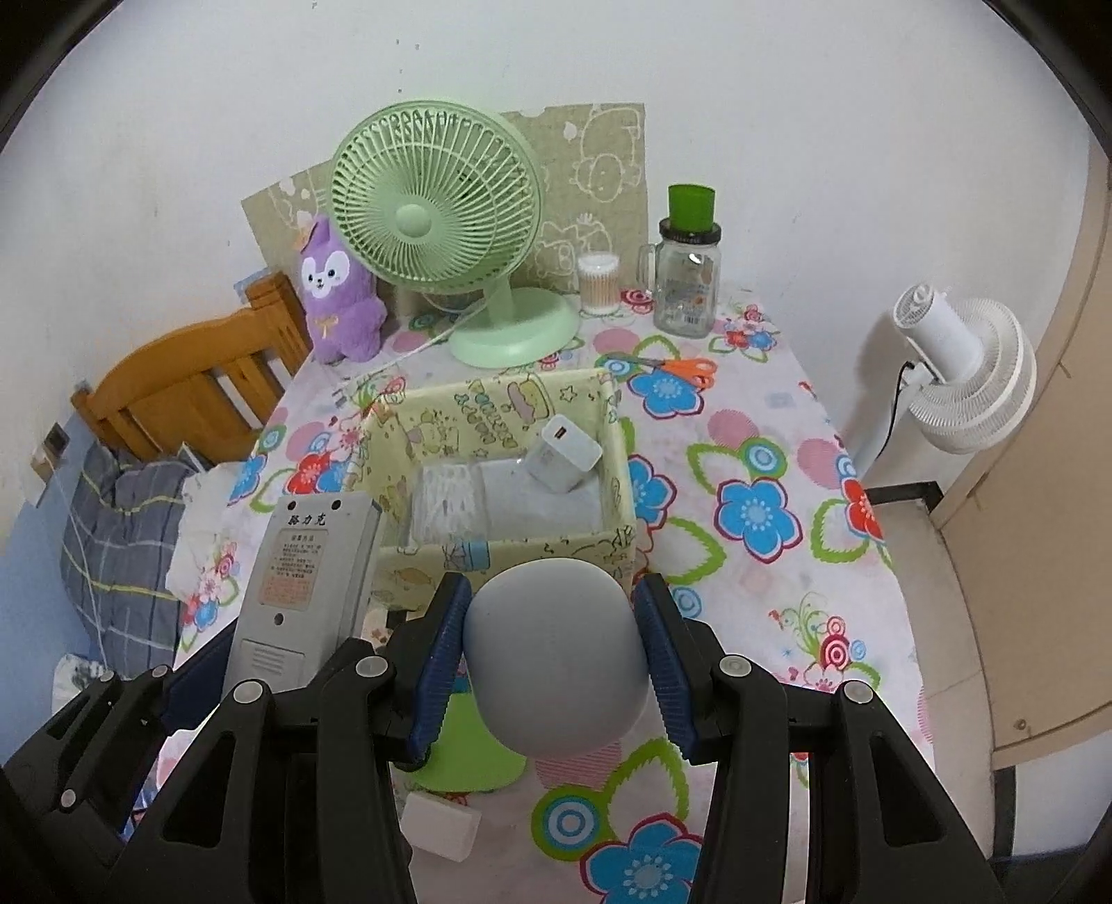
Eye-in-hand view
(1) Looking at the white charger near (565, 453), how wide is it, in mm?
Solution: 45 mm
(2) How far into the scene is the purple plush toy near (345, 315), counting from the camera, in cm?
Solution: 50.7 cm
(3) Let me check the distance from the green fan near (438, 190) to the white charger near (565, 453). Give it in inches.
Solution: 9.7 in
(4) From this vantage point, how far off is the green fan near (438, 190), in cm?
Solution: 29.0 cm
